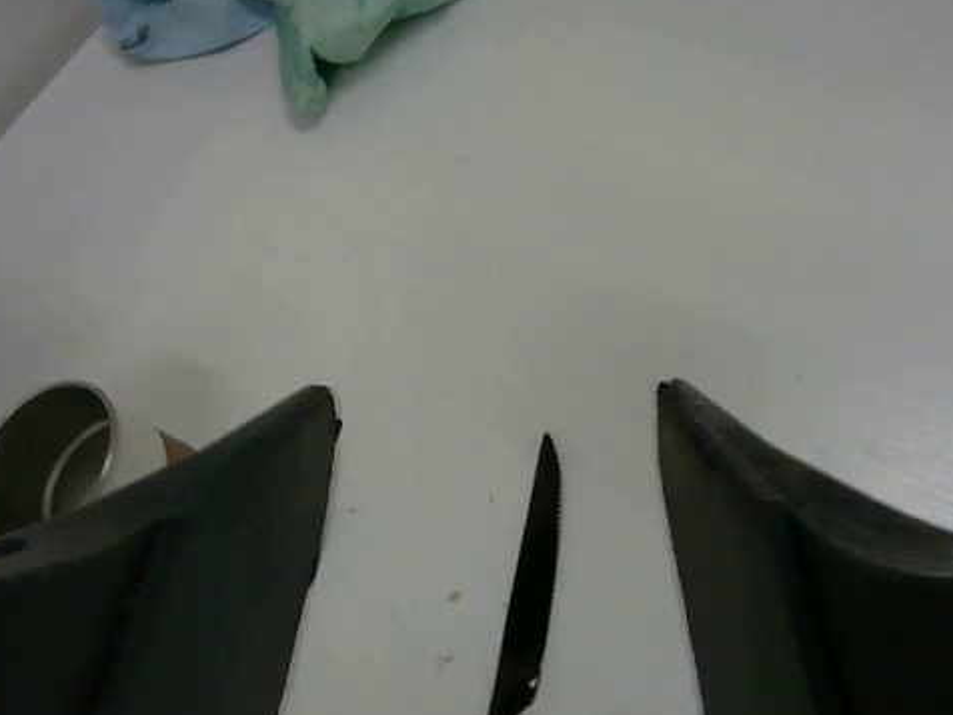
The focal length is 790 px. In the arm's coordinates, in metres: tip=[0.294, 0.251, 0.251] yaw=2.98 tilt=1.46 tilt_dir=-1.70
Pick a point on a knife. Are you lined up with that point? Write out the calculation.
Knife: at (527, 605)
Where the gripper would land if it went straight down: (659, 629)
Offset right in the picture ≈ -0.057 m
Offset up in the picture ≈ 0.013 m
Picture right, in the arm's axes = (cos(yaw), sin(yaw)) = (cos(2.98), sin(2.98)) = (-0.987, 0.161)
Picture up, in the arm's axes = (-sin(yaw), cos(yaw)) = (-0.161, -0.987)
Move = offset right × picture right + offset up × picture up = -0.057 × (-0.987, 0.161) + 0.013 × (-0.161, -0.987) = (0.054, -0.022) m
Target = tip + move = (0.294, 0.251) + (0.054, -0.022) = (0.348, 0.229) m
Distance to move = √(0.054² + (-0.022)²) = 0.058 m
Lined up (within 0.02 m)? 0.058 ≥ 0.02, so no
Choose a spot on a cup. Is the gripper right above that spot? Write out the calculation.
Cup: at (45, 453)
Where the gripper would land if it went straight down: (659, 629)
Offset right in the picture ≈ -0.288 m
Offset up in the picture ≈ 0.086 m
Picture right, in the arm's axes = (cos(yaw), sin(yaw)) = (cos(2.98), sin(2.98)) = (-0.987, 0.161)
Picture up, in the arm's axes = (-sin(yaw), cos(yaw)) = (-0.161, -0.987)
Move = offset right × picture right + offset up × picture up = -0.288 × (-0.987, 0.161) + 0.086 × (-0.161, -0.987) = (0.270, -0.131) m
Target = tip + move = (0.294, 0.251) + (0.270, -0.131) = (0.564, 0.120) m
Distance to move = √(0.270² + (-0.131)²) = 0.300 m
Lined up (within 0.02 m)? 0.300 ≥ 0.02, so no
